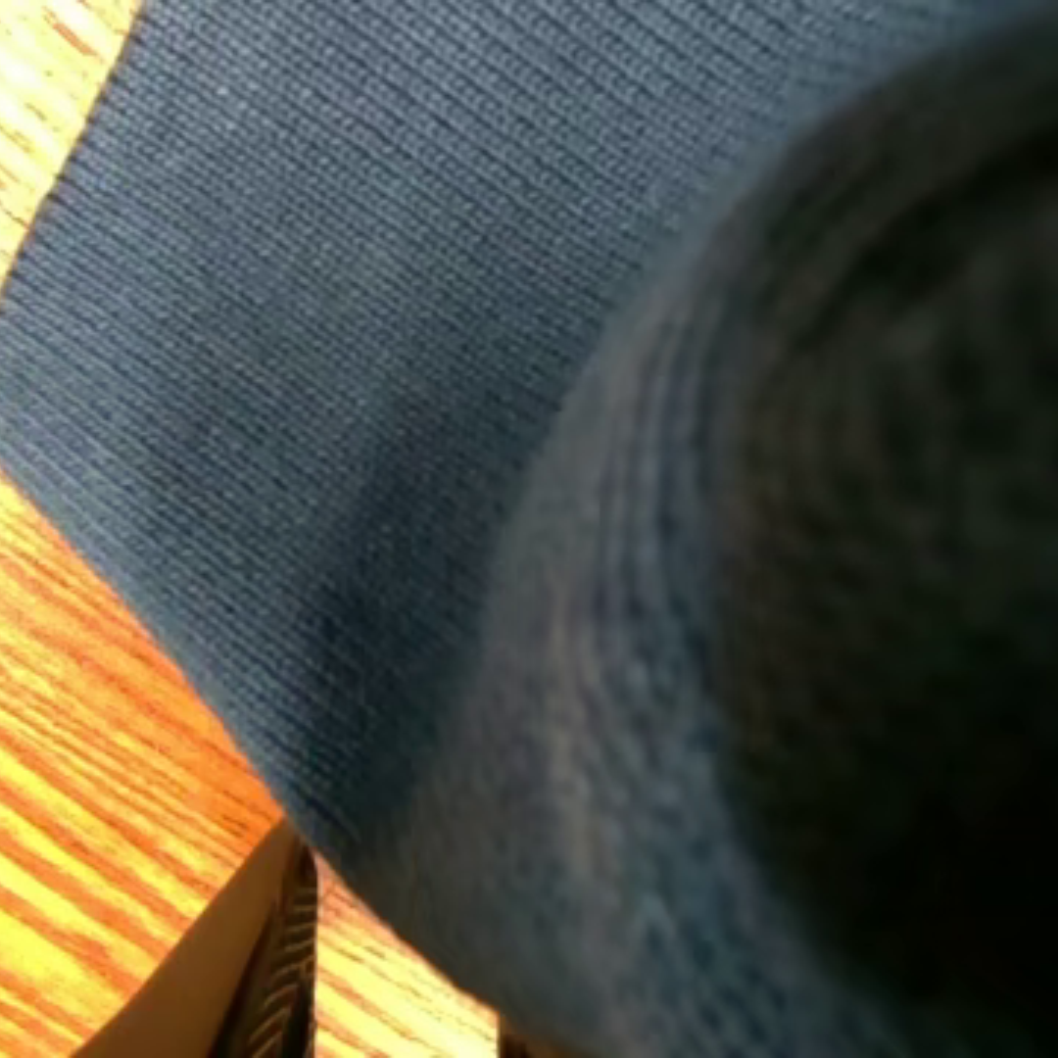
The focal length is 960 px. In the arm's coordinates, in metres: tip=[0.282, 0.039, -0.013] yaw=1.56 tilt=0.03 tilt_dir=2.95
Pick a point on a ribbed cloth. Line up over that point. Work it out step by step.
Ribbed cloth: at (609, 421)
Spot straight below the gripper: (404, 867)
Error right in the picture ≈ 0.015 m
Error up in the picture ≈ 0.047 m
Picture right, in the arm's axes = (cos(yaw), sin(yaw)) = (cos(1.56), sin(1.56)) = (0.011, 1.000)
Picture up, in the arm's axes = (-sin(yaw), cos(yaw)) = (-1.000, 0.011)
Move = error right * picture right + error up * picture up = 0.015 * (0.011, 1.000) + 0.047 * (-1.000, 0.011) = (-0.047, 0.016) m
New position = tip + move = (0.282, 0.039) + (-0.047, 0.016) = (0.235, 0.055) m
Length of the move = sqrt((-0.047)^2 + 0.016^2) = 0.050 m
Lined up before moving (within 0.02 m)? 0.050 >= 0.02, so no
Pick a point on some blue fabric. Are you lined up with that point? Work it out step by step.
Blue fabric: at (348, 377)
Spot straight below the gripper: (404, 867)
Error right in the picture ≈ -0.006 m
Error up in the picture ≈ 0.049 m
Picture right, in the arm's axes = (cos(yaw), sin(yaw)) = (cos(1.56), sin(1.56)) = (0.011, 1.000)
Picture up, in the arm's axes = (-sin(yaw), cos(yaw)) = (-1.000, 0.011)
Move = error right * picture right + error up * picture up = -0.006 * (0.011, 1.000) + 0.049 * (-1.000, 0.011) = (-0.049, -0.005) m
New position = tip + move = (0.282, 0.039) + (-0.049, -0.005) = (0.233, 0.034) m
Length of the move = sqrt((-0.049)^2 + (-0.005)^2) = 0.049 m
Lined up (within 0.02 m)? 0.049 >= 0.02, so no
